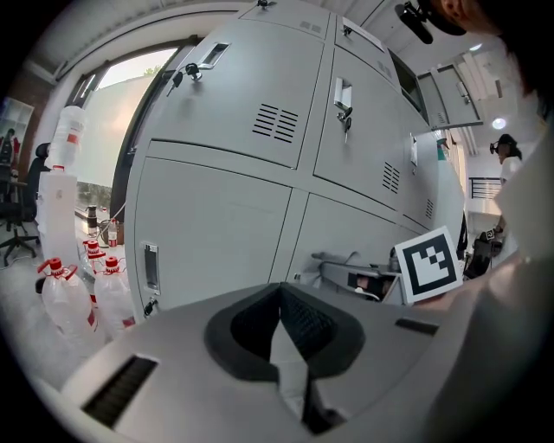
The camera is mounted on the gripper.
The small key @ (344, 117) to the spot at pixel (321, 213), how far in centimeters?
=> 19.1cm
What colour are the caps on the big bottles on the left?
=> The caps are red.
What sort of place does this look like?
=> An indoor office or workspace
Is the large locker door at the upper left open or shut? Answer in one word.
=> Shut
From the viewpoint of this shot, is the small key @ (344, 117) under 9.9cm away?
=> no
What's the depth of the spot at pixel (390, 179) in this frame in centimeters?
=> 25.0cm
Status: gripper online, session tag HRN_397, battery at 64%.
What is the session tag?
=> HRN_397
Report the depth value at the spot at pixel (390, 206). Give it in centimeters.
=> 25.8cm
